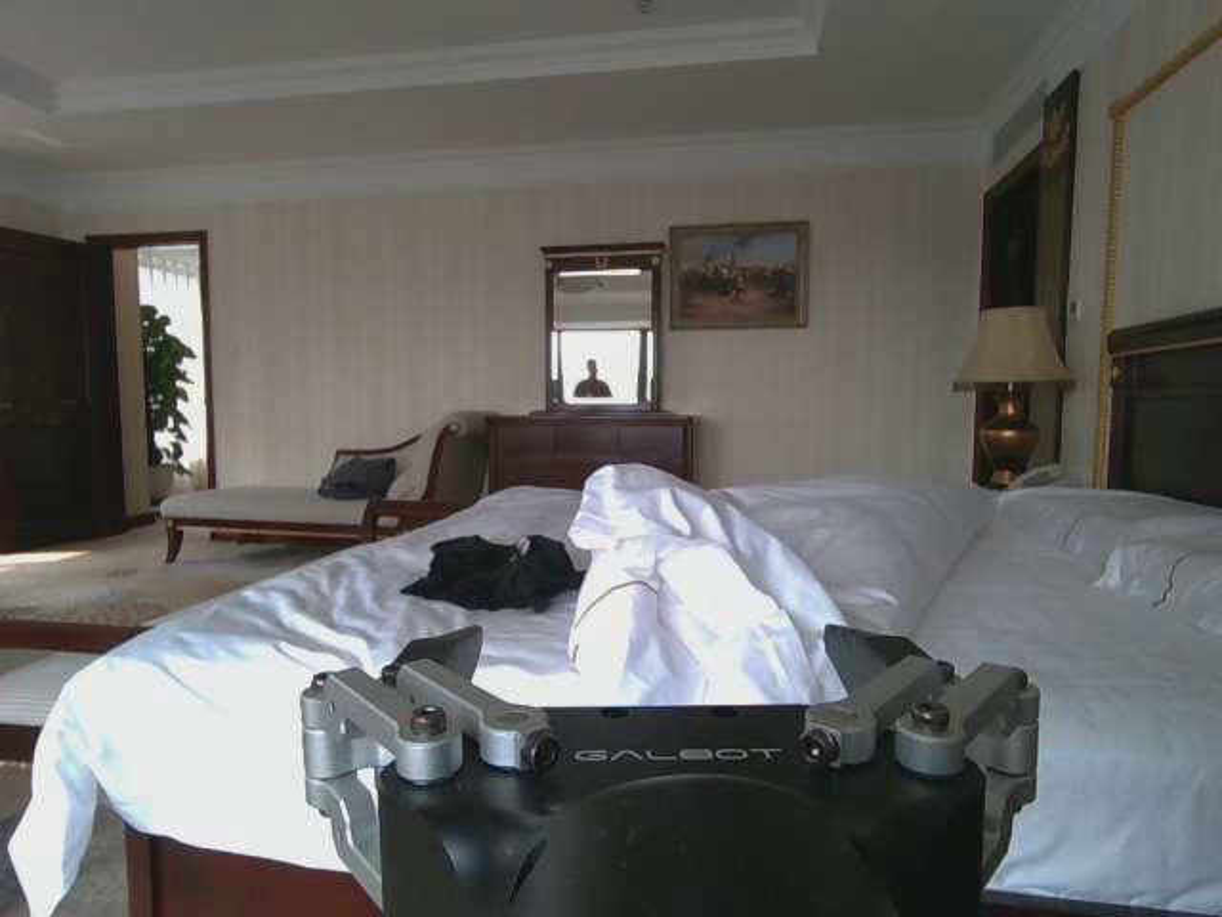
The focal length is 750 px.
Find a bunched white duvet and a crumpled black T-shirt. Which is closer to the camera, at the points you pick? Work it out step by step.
Bunched white duvet: pixel (678, 583), depth ≈ 89.3 cm
Crumpled black T-shirt: pixel (493, 570), depth ≈ 133.6 cm
Depths: 89.3 < 133.6
Answer: bunched white duvet
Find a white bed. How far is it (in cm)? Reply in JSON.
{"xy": [212, 669], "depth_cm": 98.3}
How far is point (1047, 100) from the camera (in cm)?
318.5
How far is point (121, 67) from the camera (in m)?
3.721
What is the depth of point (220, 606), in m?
1.165
